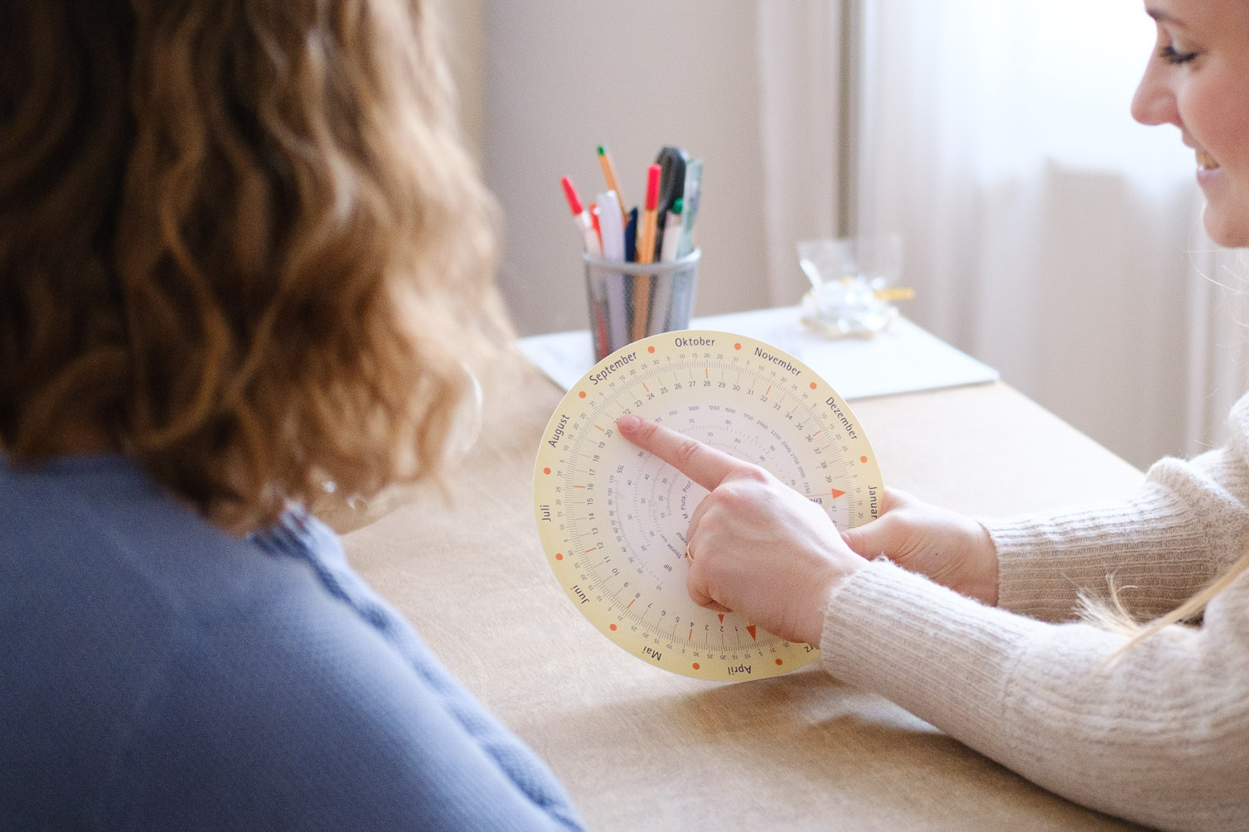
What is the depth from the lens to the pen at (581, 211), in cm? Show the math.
Edge pixels: (568, 176), (598, 257)
Actual span across the view ≈ 8.5 cm
Apparent span = √((598 - 568)² + (257 - 176)²) = 86 px
Focal length ≈ 1390 px
Distance from the camera = focal length · actual span / apparent span = 1390 · 8.5 / 86 = 137.4 cm
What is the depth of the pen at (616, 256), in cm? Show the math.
Edge pixels: (608, 190), (622, 346)
Actual span across the view ≈ 15.4 cm
Apparent span = √((622 - 608)² + (346 - 190)²) = 157 px
Distance from the camera = focal length · actual span / apparent span = 1390 · 15.4 / 157 = 136.3 cm
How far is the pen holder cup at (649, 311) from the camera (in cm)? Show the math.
Edge pixels: (587, 300), (694, 300)
Actual span across the view ≈ 10.5 cm
Apparent span = 694 - 587 = 107 px
Distance from the camera = focal length · actual span / apparent span = 1390 · 10.5 / 107 = 136.4 cm
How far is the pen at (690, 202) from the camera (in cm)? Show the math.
Edge pixels: (695, 158), (685, 257)
Actual span across the view ≈ 9.8 cm
Apparent span = √((695 - 685)² + (257 - 158)²) = 100 px
Distance from the camera = focal length · actual span / apparent span = 1390 · 9.8 / 100 = 136.2 cm
